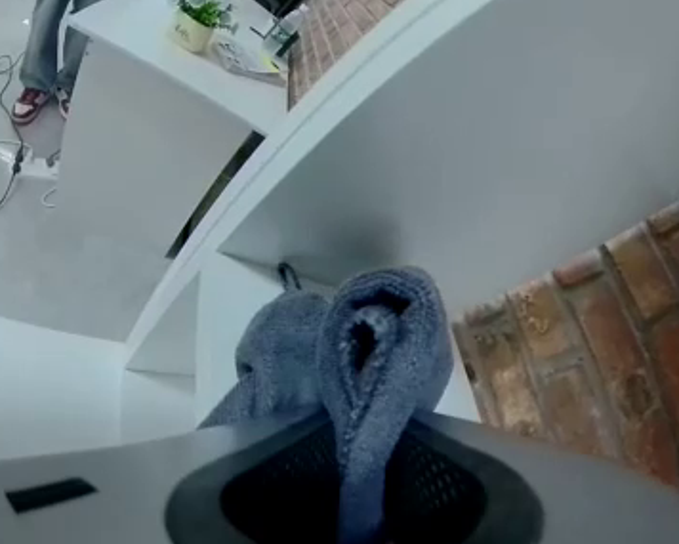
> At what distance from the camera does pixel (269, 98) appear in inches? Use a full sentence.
Along the camera's viewing axis, pixel (269, 98) is 31.8 inches out.
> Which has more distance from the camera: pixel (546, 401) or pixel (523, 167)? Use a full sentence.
Of pixel (523, 167) and pixel (546, 401), the one sitting further away is pixel (546, 401).
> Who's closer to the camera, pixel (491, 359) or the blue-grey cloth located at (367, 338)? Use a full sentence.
In this photo, of pixel (491, 359) and the blue-grey cloth located at (367, 338), the one closer to the camera is the blue-grey cloth located at (367, 338).
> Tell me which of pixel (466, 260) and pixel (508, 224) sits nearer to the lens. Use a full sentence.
Comparing pixel (466, 260) with pixel (508, 224), the nearer to the camera is pixel (508, 224).
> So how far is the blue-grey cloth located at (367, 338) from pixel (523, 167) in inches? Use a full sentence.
The straight-line distance between the blue-grey cloth located at (367, 338) and pixel (523, 167) is 3.5 inches.
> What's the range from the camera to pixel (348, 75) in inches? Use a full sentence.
In camera coordinates, pixel (348, 75) has a depth of 3.0 inches.
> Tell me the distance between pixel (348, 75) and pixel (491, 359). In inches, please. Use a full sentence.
The actual distance between pixel (348, 75) and pixel (491, 359) is close to 12.8 inches.
